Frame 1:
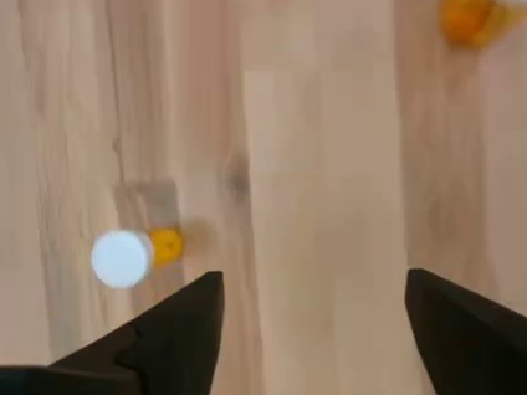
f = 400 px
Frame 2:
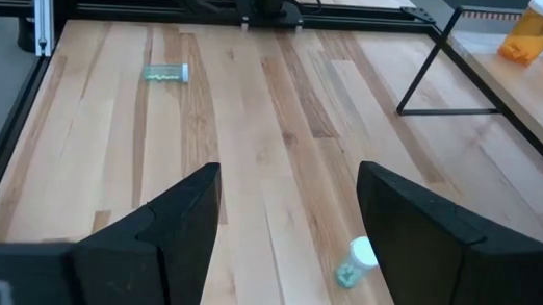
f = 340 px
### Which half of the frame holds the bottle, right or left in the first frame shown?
right

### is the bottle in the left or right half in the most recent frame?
left

